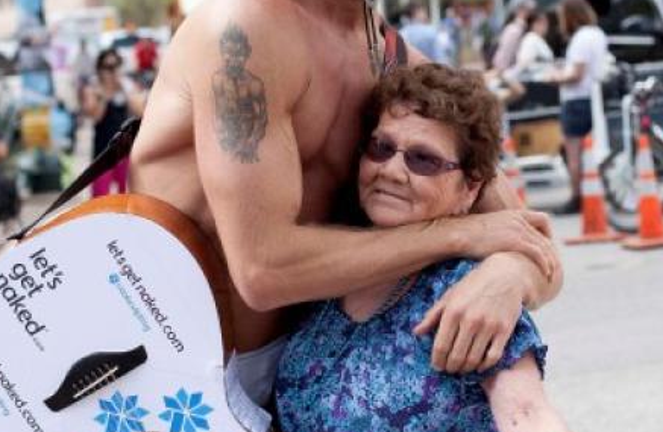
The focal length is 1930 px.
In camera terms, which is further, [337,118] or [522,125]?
[522,125]

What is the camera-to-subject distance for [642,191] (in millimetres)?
12972

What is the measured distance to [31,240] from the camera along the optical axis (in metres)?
3.26

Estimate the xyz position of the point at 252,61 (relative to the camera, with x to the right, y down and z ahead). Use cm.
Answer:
(-13, -26, 324)

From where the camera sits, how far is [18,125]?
19.9 m

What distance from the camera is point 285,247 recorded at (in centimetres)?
313

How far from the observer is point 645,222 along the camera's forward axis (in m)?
12.9

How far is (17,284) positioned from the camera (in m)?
3.27

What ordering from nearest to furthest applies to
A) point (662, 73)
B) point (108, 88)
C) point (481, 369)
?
point (481, 369)
point (662, 73)
point (108, 88)

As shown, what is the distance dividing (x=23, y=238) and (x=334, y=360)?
58 centimetres

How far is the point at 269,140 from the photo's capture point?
3197 millimetres

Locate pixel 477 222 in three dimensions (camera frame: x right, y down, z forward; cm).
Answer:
(24, 1, 315)

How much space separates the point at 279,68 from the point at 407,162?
278 mm

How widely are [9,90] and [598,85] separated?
1044cm

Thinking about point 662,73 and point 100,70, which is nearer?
point 662,73

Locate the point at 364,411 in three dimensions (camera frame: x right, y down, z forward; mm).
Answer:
(53, 309, 3048)

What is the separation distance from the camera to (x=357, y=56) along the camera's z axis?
11.0ft

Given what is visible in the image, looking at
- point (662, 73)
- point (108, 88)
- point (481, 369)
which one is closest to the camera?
point (481, 369)

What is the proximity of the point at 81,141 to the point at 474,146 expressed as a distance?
99.0 ft

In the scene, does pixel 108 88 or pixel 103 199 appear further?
pixel 108 88

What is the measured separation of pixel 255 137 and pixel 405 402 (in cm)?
52

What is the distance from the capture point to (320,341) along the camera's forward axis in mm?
3196

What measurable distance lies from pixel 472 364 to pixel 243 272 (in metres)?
0.43
